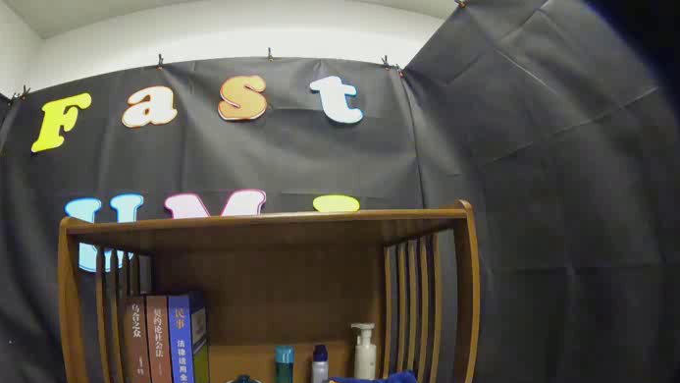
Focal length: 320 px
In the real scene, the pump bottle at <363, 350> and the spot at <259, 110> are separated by 1.00m, point to point.
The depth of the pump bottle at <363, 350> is 0.57m.
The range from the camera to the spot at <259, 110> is 1.18m.
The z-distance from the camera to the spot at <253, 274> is 0.66m.
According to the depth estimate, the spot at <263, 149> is 1.12m from the camera.
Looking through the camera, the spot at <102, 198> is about 0.89m away.
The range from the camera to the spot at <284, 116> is 1.19m.
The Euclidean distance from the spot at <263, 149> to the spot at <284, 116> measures 0.19m.
